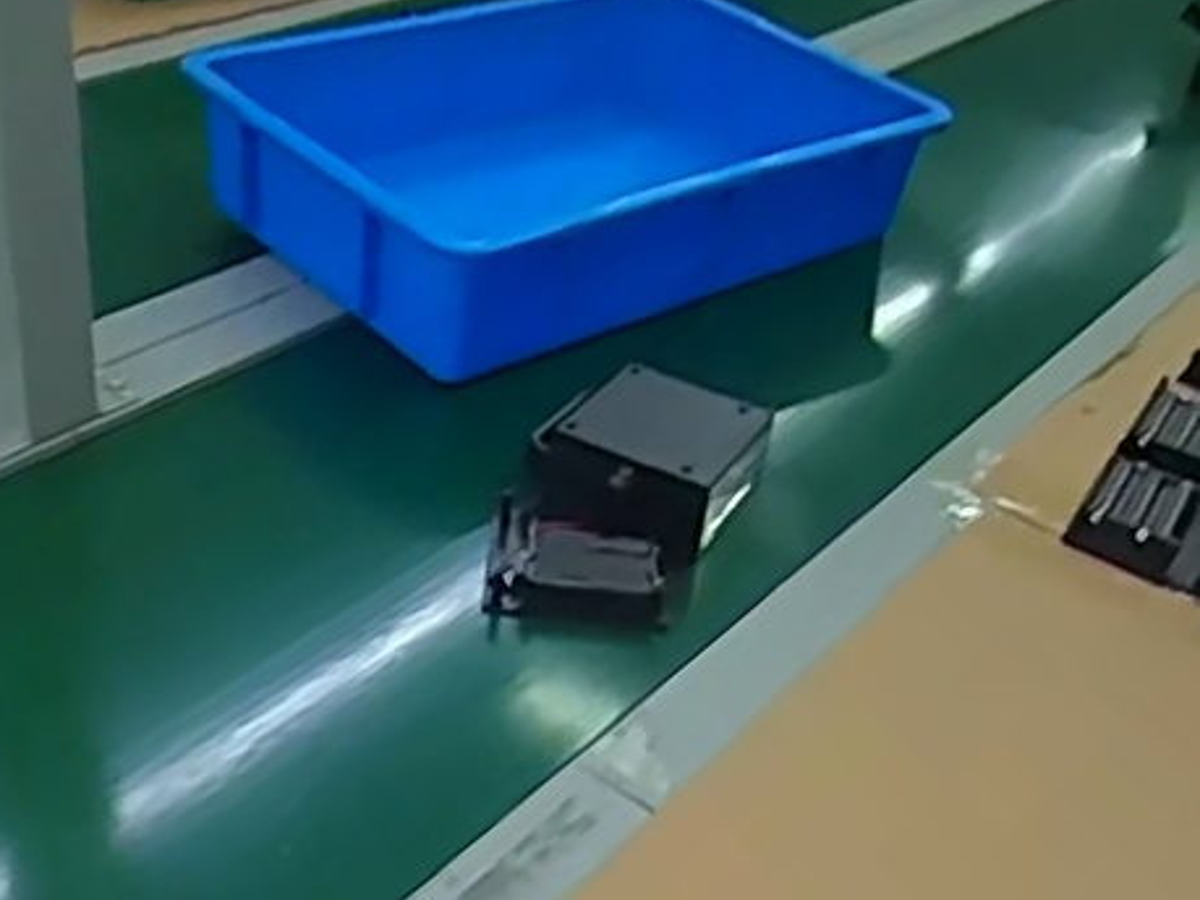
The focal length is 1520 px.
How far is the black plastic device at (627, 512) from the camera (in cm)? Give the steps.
Endpoints: (648, 365), (558, 617)
Real span ≈ 12.3 cm
Span in pixels = √((648 - 558)² + (617 - 365)²) = 268 px
Depth = focal length · real span / span in pixels = 1520 · 12.3 / 268 = 69.8 cm
